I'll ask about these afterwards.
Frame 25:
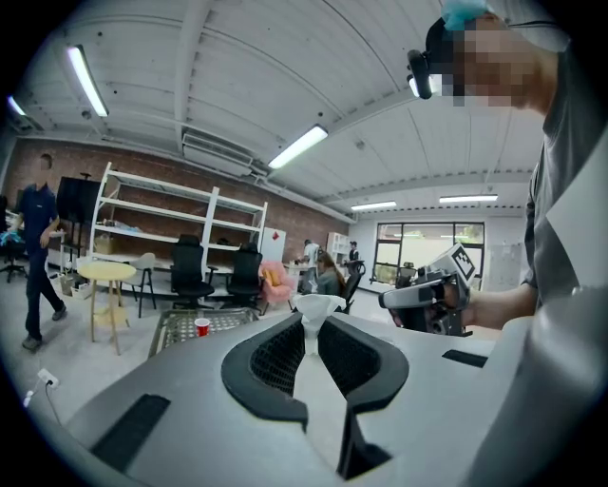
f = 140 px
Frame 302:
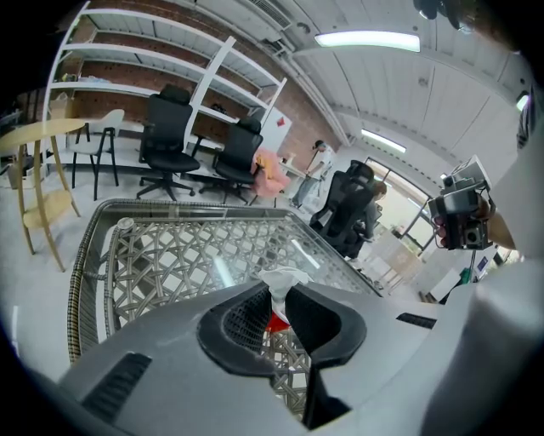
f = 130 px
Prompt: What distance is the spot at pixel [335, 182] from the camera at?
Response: 1.18m

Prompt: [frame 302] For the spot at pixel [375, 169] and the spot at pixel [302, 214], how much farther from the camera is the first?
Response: 1.02m

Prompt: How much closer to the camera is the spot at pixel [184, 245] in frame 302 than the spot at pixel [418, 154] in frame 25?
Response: 1.54m

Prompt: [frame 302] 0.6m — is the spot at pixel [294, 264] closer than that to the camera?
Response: Yes

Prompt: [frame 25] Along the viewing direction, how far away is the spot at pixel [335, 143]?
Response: 2.02m

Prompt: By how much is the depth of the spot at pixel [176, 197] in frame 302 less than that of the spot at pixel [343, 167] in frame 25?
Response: 1.42m

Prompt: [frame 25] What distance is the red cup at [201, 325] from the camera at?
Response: 0.56m

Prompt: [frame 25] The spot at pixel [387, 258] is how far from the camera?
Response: 4.76m

